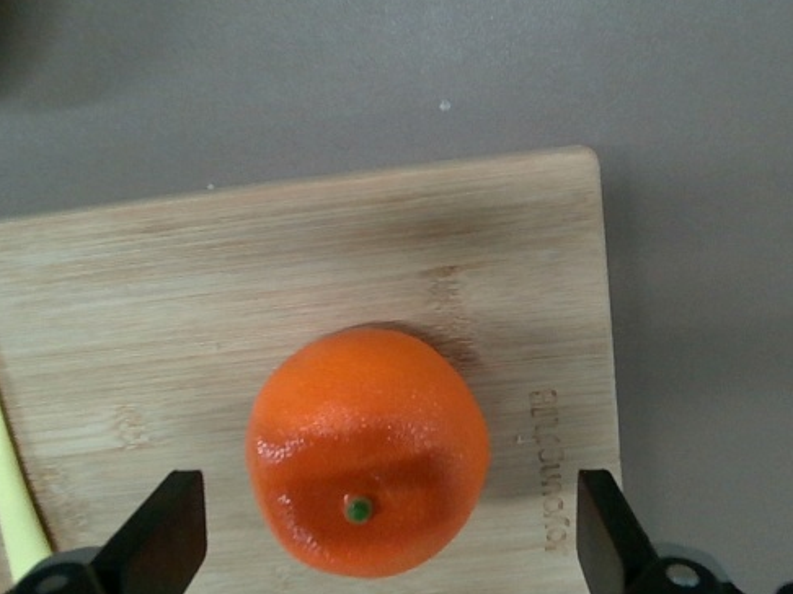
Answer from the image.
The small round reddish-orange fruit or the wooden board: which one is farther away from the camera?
The wooden board
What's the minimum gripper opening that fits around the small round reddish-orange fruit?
Approx. 7.0cm
